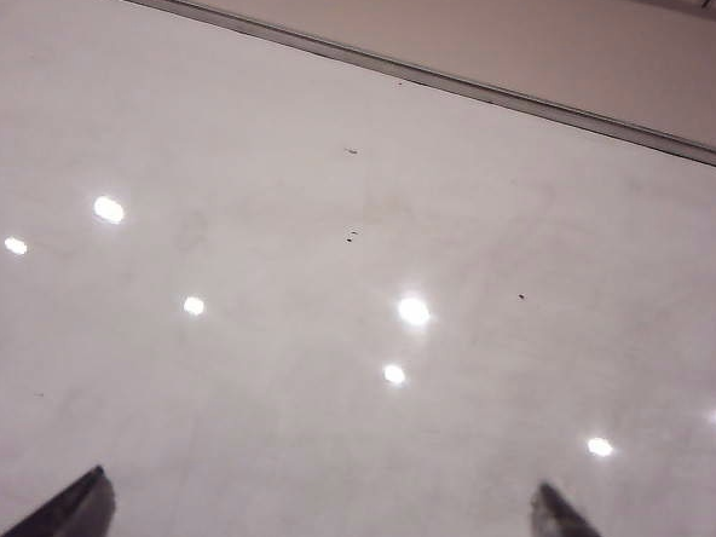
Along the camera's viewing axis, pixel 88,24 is 45.2 cm out.
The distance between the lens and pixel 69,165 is 40.5 cm.
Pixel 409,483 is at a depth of 33.3 cm.
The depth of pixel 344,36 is 44.8 cm.
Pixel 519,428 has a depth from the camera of 34.2 cm.
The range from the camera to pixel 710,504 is 32.7 cm.
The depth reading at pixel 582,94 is 42.8 cm.
